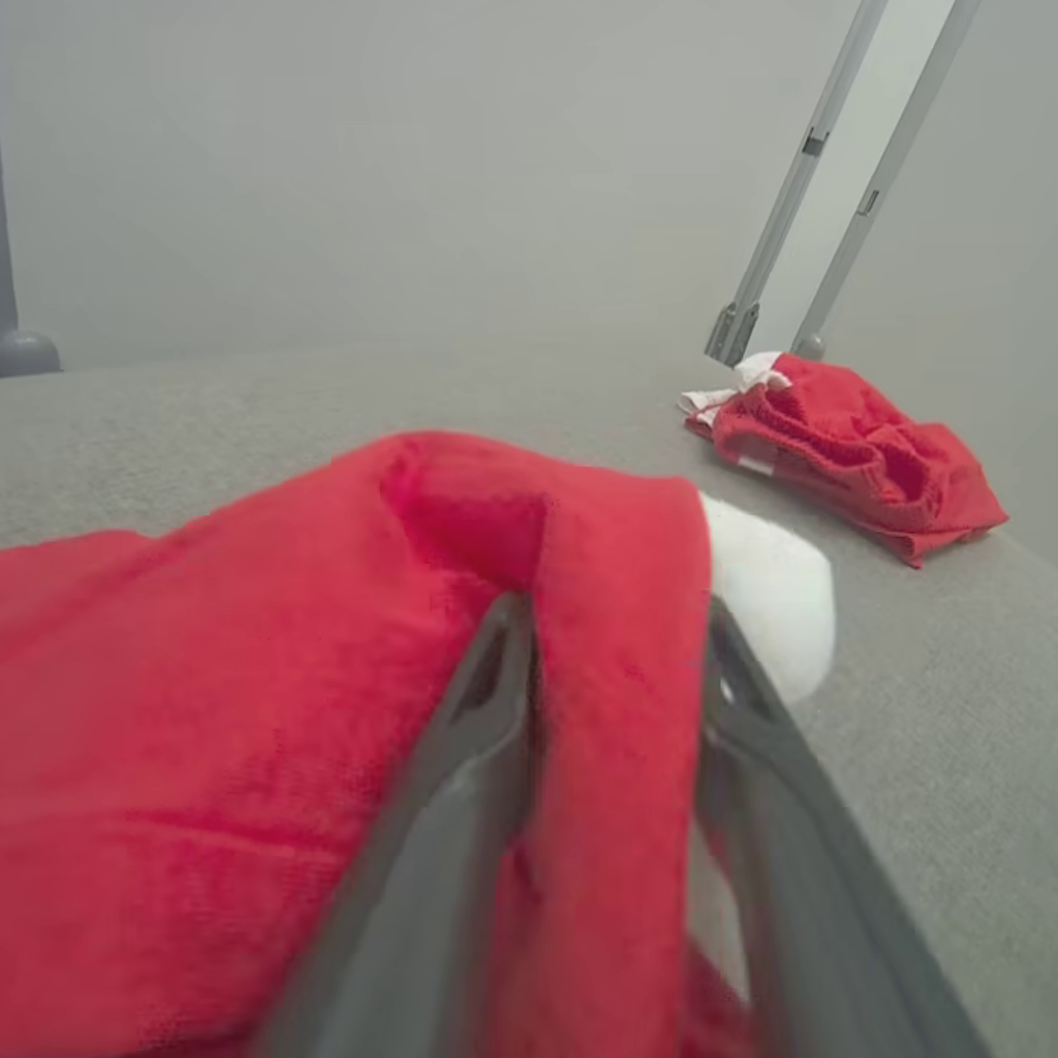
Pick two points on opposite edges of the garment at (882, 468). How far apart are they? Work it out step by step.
Physical span ~ 16.0 cm
Edges: (740, 388), (989, 528)
Apparent span = sqrt((989 - 740)**2 + (528 - 388)**2) = 286 px
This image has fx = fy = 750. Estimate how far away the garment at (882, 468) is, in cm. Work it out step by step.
Distance from the camera = focal length * physical span / apparent span = 750 * 16.0 / 286 = 42.0 cm
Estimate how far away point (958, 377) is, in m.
1.02
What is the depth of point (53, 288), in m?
0.52
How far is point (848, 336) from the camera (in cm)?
110.9
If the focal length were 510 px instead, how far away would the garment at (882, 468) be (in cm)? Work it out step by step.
Distance from the camera = focal length * physical span / apparent span = 510 * 16.0 / 286 = 28.5 cm
